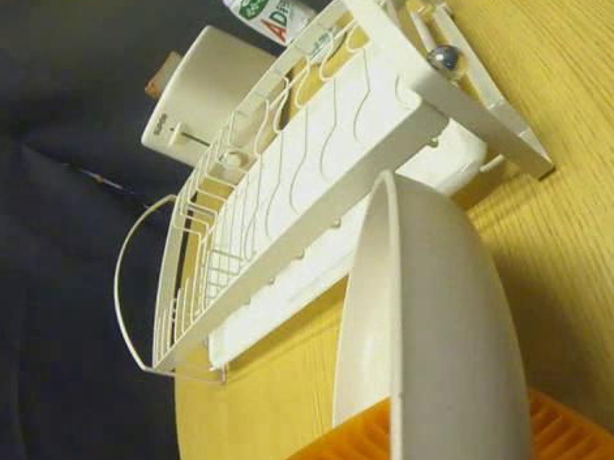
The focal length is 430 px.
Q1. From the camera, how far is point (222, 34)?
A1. About 54.9 cm.

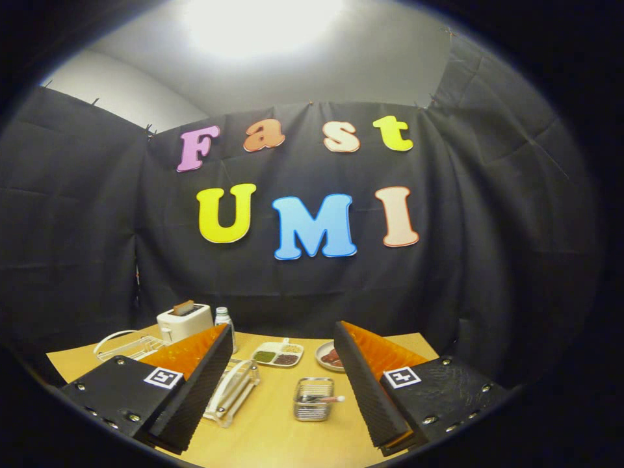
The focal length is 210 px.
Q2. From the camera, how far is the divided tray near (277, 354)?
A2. About 55.1 cm.

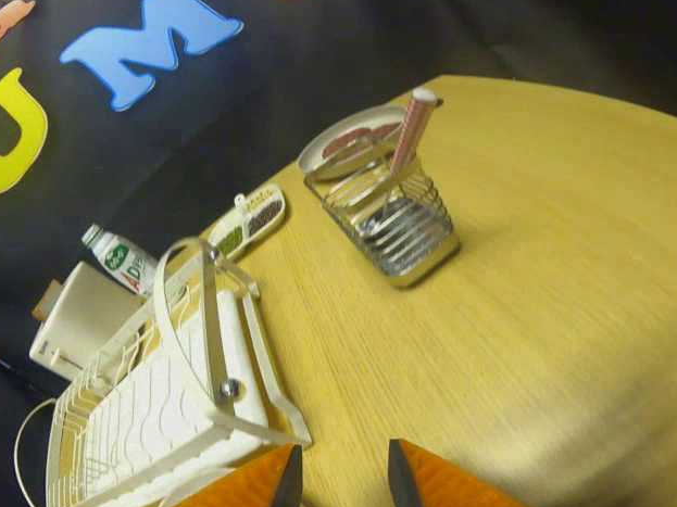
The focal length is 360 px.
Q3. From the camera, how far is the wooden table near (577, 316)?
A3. About 18.4 cm.

